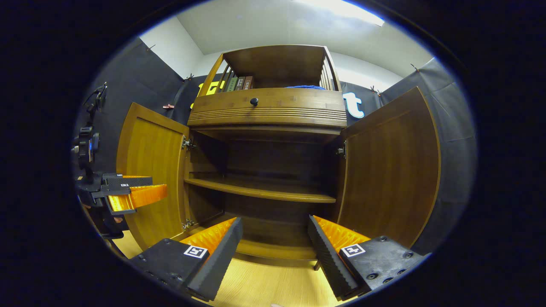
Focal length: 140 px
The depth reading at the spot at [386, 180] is 16.5 centimeters.
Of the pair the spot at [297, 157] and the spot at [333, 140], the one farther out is the spot at [297, 157].
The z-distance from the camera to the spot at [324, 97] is 36.8 centimeters.
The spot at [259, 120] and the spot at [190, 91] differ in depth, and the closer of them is the spot at [259, 120].
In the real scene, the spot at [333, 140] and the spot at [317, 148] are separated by 23.8 centimeters, point to point.
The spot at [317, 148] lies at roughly 67.5 centimeters from the camera.
